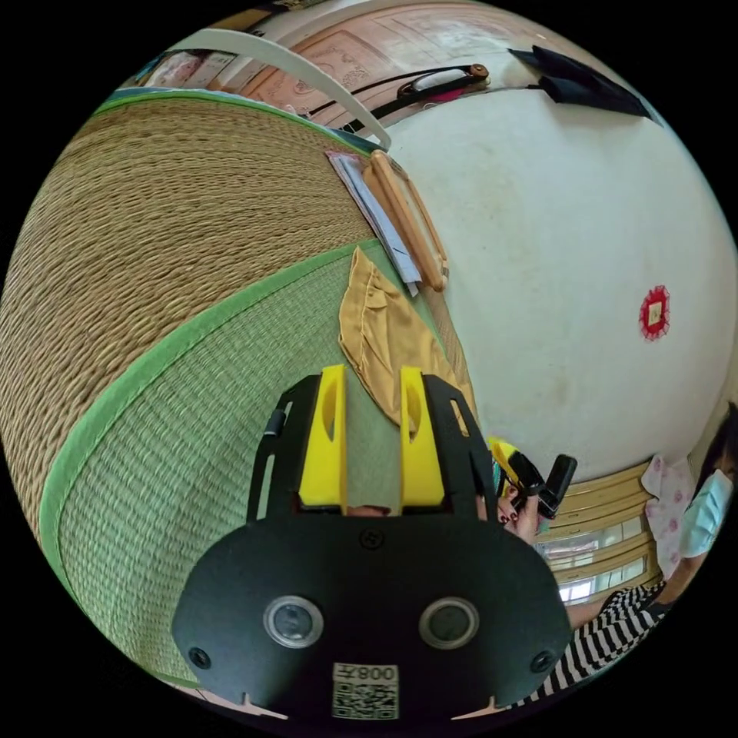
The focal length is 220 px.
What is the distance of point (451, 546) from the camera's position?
0.142 ft

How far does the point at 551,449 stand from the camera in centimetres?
115.1

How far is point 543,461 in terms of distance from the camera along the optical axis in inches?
49.16

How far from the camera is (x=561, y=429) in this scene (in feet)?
3.316

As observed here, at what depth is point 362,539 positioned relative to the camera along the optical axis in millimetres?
47

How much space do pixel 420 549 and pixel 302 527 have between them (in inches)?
1.24

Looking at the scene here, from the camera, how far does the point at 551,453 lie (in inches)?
46.18

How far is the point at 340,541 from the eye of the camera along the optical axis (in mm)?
46

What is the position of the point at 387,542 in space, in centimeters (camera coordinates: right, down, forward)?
(0.4, 4.3, 4.6)

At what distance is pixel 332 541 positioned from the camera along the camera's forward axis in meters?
0.045

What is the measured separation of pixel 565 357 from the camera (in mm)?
763

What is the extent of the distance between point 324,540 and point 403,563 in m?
0.021

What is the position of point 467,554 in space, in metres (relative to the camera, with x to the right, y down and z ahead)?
(0.025, 0.047, 0.041)

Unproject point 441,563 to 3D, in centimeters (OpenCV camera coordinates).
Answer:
(1.7, 4.8, 4.0)
